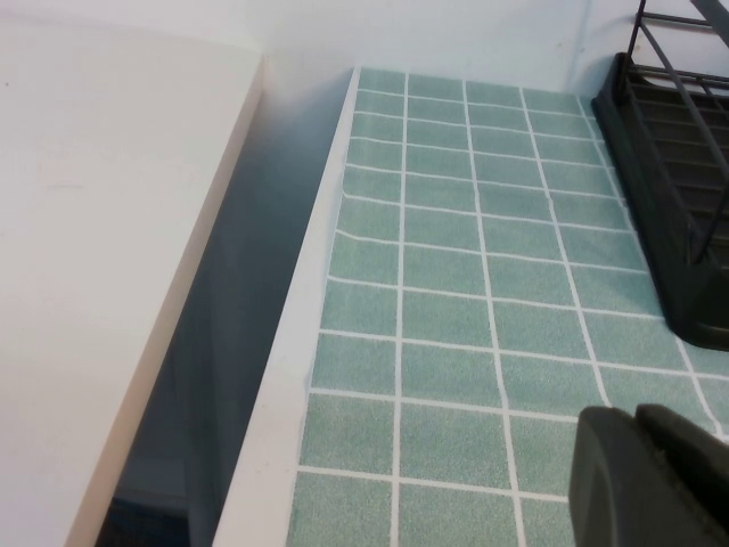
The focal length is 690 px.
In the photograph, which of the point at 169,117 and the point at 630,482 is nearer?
the point at 630,482

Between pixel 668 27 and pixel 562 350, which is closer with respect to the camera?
pixel 562 350

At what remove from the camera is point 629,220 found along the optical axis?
0.479 m

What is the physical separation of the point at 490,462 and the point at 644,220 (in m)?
0.228

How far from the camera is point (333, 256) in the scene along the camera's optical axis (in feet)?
1.384

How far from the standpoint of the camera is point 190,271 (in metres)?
0.408

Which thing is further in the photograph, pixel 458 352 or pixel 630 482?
pixel 458 352

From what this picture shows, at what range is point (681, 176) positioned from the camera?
48.9cm

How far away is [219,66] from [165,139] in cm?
13.0

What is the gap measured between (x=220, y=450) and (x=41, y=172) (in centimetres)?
55.1

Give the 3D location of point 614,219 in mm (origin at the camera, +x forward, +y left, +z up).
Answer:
(480, -170, 42)

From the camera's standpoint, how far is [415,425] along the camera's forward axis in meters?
0.327

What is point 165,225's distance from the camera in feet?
1.364

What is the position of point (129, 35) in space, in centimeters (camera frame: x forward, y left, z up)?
(61.6, 20.9, 21.5)

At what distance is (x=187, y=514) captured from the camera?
1005mm

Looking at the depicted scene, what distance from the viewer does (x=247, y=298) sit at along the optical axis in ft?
2.598

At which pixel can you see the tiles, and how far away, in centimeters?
(456, 286), 41.1 centimeters

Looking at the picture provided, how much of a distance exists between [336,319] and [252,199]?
0.361 m
